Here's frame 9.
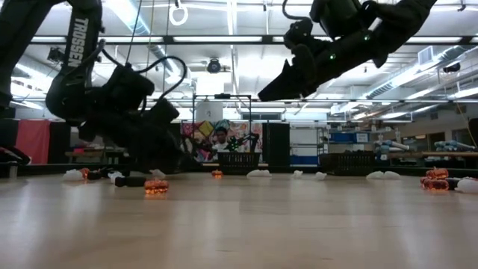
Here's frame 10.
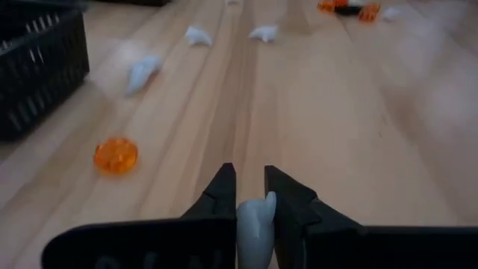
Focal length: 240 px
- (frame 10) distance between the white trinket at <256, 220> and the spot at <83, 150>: 126 mm.
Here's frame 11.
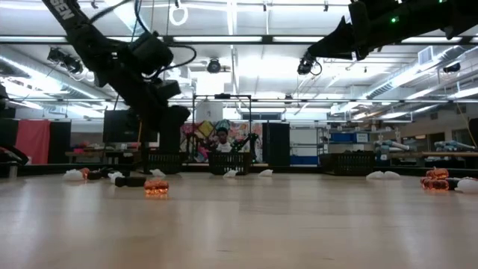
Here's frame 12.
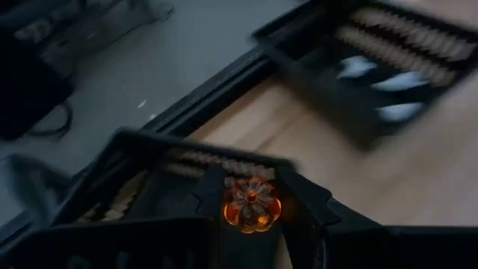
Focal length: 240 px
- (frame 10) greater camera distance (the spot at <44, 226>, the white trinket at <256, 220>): The spot at <44, 226>.
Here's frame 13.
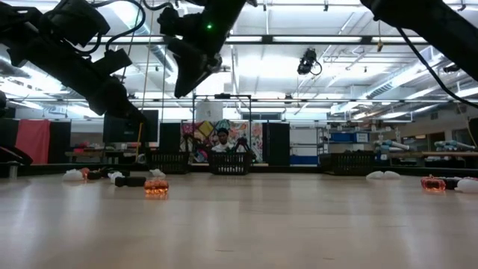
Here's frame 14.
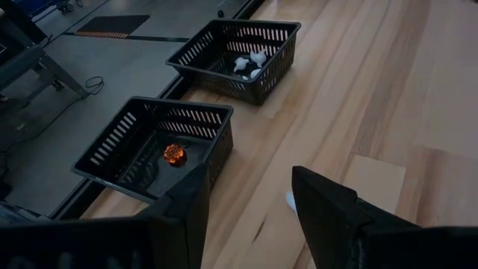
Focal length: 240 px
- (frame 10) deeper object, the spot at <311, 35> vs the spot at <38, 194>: The spot at <311, 35>.
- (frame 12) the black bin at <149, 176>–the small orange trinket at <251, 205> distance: 161 mm.
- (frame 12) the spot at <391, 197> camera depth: 171 mm.
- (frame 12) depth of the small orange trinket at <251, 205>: 91 mm.
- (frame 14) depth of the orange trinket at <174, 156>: 282 mm.
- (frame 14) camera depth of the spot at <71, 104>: 2254 mm.
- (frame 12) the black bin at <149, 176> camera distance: 225 mm.
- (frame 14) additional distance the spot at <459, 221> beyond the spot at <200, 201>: 89 mm.
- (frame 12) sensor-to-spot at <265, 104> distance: 246 mm.
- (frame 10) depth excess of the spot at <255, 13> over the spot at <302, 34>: 49 mm.
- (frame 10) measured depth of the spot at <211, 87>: 206 mm.
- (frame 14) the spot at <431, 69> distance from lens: 255 mm.
